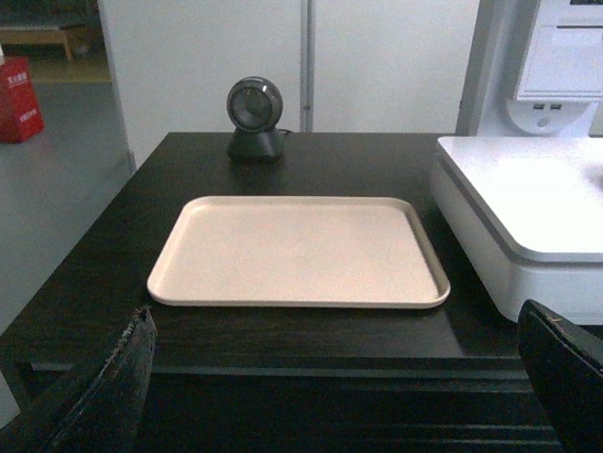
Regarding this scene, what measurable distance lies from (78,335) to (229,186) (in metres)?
0.329

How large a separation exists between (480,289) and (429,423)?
0.139 m

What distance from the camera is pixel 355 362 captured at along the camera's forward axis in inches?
14.75

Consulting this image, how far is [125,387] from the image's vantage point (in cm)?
8.4

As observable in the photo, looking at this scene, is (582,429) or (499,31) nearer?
(582,429)

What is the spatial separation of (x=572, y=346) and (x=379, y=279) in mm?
382

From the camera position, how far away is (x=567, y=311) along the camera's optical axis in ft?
1.217

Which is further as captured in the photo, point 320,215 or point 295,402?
point 320,215

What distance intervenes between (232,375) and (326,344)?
85 millimetres

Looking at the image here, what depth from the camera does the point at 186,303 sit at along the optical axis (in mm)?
423

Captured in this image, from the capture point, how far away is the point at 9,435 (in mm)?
65

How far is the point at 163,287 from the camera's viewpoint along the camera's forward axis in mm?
450

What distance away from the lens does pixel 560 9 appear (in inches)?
21.71

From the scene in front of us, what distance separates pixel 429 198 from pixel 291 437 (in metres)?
0.372

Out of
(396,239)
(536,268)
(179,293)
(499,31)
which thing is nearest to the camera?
(536,268)

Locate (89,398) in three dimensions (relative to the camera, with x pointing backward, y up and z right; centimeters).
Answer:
(-7.3, -2.9, -3.5)

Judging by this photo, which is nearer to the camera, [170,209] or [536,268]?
[536,268]

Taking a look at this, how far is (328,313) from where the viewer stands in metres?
0.420

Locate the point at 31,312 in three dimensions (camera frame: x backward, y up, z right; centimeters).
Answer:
(-41.9, -8.3, -25.9)

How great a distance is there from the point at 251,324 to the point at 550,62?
1.675 feet

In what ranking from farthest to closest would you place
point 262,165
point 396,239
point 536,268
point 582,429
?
point 262,165
point 396,239
point 536,268
point 582,429

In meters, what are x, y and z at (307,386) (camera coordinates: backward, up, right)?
(-0.382, -0.138, 0.005)

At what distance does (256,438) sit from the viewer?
41.1cm
